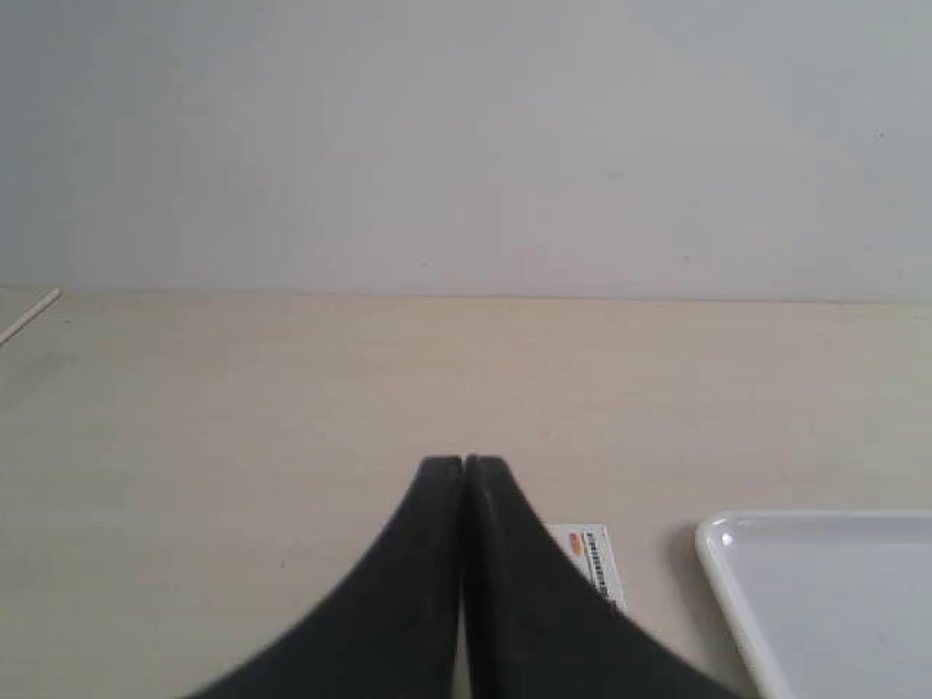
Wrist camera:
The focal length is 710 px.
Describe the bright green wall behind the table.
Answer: The wall behind the table is not bright green but a plain pale grey.
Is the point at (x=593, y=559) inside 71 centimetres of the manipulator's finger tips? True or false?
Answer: True
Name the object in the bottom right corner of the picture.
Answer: a white tray
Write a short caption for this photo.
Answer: A dark gripper reaches over a mostly bare, light wooden surface in front of a plain wall.
